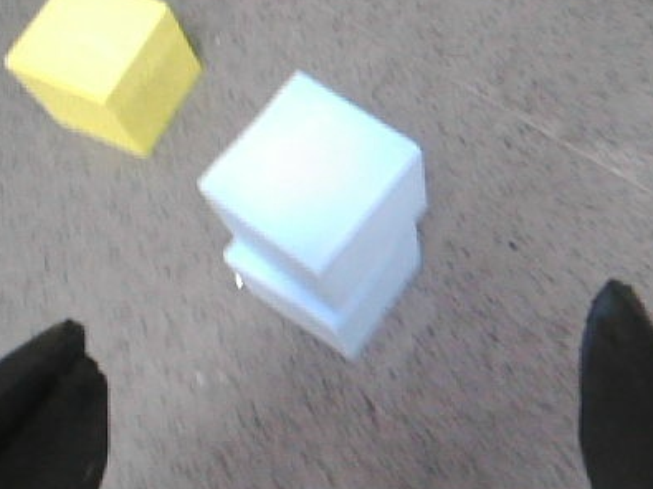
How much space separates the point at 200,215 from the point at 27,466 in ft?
1.10

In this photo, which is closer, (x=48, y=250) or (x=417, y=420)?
(x=417, y=420)

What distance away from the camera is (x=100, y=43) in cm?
39.5

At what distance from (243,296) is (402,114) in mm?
127

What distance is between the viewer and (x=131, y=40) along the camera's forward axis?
394 mm

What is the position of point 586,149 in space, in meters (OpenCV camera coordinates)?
(0.131, -0.048, 0.403)

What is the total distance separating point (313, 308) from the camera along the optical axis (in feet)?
1.09

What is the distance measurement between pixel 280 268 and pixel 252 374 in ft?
0.26

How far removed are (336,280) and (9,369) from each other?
211 millimetres

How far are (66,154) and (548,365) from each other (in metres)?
0.27

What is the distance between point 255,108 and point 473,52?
123mm

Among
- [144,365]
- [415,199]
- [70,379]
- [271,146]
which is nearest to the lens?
[70,379]

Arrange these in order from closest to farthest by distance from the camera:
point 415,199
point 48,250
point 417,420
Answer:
1. point 415,199
2. point 417,420
3. point 48,250

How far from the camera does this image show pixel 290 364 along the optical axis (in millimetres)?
386

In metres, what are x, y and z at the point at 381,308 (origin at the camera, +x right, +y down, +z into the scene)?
(0.025, 0.029, 0.377)

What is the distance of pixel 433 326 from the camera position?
382 mm

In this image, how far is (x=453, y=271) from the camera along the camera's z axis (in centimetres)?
39.0

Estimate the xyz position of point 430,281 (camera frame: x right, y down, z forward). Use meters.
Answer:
(0.050, 0.018, 0.391)

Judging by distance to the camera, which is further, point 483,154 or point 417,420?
point 483,154

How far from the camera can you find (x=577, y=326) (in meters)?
0.37

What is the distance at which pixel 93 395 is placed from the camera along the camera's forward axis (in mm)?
106

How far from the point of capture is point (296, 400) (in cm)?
38.0

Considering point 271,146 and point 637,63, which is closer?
point 271,146
